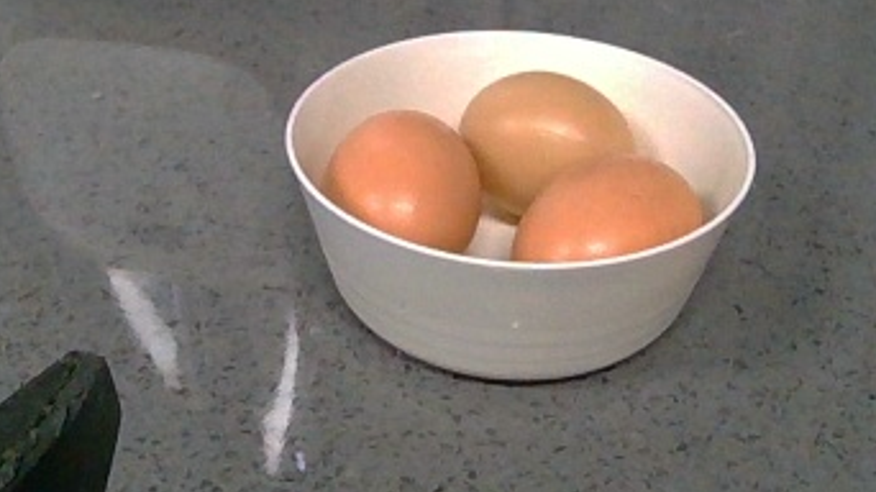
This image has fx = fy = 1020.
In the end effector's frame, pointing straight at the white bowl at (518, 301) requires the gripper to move down.
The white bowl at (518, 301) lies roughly 12.2 cm from the fingertips.
